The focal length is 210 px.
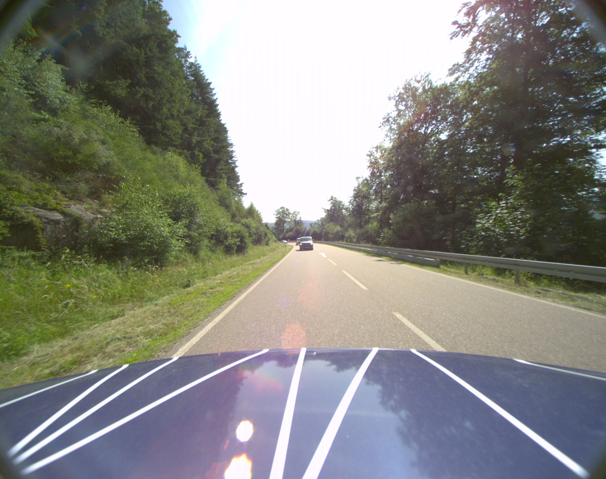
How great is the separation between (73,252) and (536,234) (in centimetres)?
1750

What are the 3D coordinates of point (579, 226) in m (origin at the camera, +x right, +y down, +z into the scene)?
(11.66, -0.65, 8.99)

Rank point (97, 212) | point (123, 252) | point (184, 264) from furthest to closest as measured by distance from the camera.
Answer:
point (184, 264) → point (97, 212) → point (123, 252)

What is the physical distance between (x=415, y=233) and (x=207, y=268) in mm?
14133

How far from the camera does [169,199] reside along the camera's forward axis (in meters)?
11.7

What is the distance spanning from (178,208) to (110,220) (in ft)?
10.8

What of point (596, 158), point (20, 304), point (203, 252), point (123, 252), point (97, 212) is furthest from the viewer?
point (596, 158)

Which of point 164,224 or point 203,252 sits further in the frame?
point 203,252

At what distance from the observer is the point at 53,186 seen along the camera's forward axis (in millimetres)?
7416

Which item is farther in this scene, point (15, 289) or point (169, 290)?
point (169, 290)

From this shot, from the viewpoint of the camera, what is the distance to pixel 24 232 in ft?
18.9

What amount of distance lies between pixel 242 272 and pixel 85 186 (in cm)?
743

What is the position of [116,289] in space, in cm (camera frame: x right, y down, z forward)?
(-557, 140, 631)

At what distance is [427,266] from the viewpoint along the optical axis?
10696mm

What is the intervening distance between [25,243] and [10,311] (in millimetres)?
2763

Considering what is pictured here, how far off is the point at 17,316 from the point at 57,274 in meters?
2.15

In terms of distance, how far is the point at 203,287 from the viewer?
8.03m

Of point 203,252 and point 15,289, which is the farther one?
point 203,252

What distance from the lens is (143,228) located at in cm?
782

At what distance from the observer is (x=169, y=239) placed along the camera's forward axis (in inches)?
345

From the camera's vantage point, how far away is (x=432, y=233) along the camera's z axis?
1517 centimetres

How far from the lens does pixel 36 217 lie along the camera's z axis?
6.15 meters

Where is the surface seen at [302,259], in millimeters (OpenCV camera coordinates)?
(-169, 1429, 17881)
